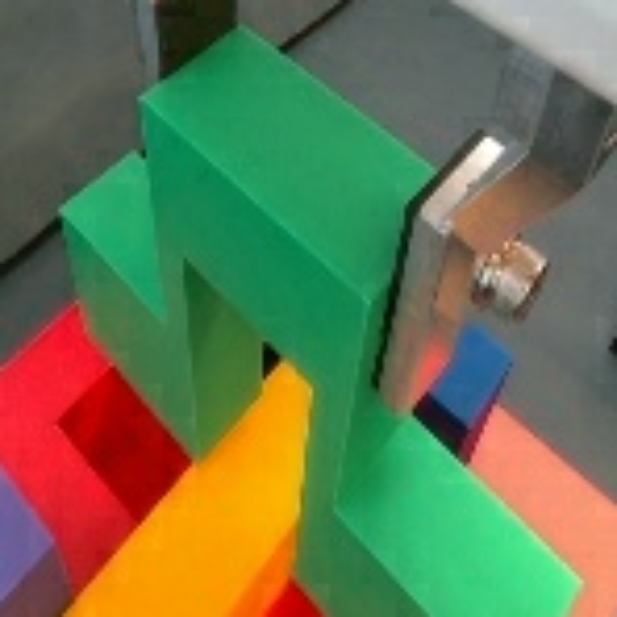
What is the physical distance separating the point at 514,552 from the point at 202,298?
92 millimetres

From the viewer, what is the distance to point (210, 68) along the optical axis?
151 mm

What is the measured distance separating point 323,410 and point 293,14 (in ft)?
1.301

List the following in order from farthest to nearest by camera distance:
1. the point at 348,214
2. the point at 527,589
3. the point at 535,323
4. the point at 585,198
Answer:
the point at 585,198 → the point at 535,323 → the point at 527,589 → the point at 348,214

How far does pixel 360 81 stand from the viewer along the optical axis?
0.491 meters

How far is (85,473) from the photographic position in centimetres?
24.2

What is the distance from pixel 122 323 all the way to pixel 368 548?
3.92 inches

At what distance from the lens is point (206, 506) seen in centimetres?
21.0

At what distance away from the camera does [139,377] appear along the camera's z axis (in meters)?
0.219

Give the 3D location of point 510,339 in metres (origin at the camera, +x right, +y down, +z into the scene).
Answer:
(0.112, 0.014, 0.375)

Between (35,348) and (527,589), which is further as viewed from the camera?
(35,348)

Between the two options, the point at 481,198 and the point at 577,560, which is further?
the point at 577,560

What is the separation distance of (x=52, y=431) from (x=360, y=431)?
153 mm

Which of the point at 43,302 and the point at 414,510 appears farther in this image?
the point at 43,302

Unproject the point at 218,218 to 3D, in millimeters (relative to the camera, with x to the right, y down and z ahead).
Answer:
(-19, -14, 141)

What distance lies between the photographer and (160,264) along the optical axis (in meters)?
0.172

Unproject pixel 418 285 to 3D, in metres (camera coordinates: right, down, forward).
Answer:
(0.019, -0.003, 0.115)

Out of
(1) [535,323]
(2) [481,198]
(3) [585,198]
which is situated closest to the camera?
(2) [481,198]

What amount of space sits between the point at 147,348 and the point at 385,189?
0.098 metres

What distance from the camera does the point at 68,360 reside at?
26.8cm

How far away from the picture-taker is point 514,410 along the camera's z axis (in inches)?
13.77

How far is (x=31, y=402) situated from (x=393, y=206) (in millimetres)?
184

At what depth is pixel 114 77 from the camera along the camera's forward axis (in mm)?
404
